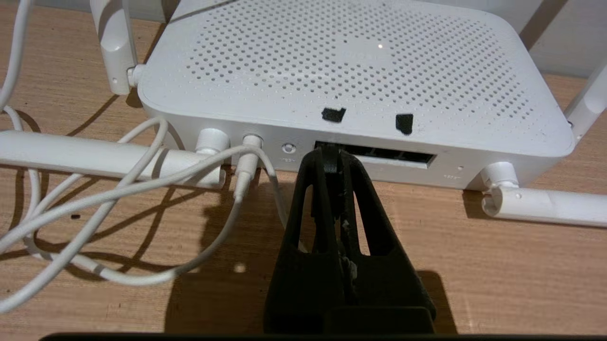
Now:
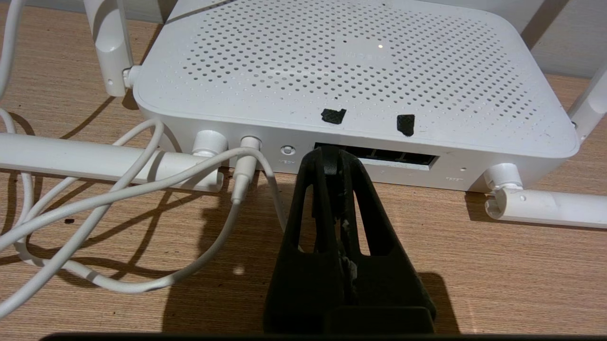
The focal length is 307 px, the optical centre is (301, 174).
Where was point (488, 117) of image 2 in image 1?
[485, 117]
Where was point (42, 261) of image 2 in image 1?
[50, 255]
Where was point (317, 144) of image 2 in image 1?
[317, 142]
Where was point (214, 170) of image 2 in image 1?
[217, 168]
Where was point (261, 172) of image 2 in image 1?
[262, 170]
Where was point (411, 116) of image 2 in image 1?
[410, 115]
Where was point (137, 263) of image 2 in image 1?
[142, 258]
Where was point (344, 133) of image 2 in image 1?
[344, 132]
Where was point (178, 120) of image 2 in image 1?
[181, 118]
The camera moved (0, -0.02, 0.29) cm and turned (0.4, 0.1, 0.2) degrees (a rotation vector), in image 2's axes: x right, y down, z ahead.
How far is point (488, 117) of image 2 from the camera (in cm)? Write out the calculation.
Same point in image 1: (485, 117)
Lens distortion: small
Without the rotation = (485, 117) rotated by (-0.4, -0.1, -0.2) degrees = (484, 119)
Parallax in x = 484 - 488 = -4 px, too small to triangulate
Estimated depth ≈ 13.6 cm
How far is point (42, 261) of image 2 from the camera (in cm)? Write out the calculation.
Same point in image 1: (50, 255)
Lens distortion: small
Without the rotation = (50, 255) rotated by (-0.4, -0.1, -0.2) degrees = (49, 258)
Parallax in x = 49 - 42 = 7 px, too small to triangulate
Estimated depth ≈ 11.3 cm
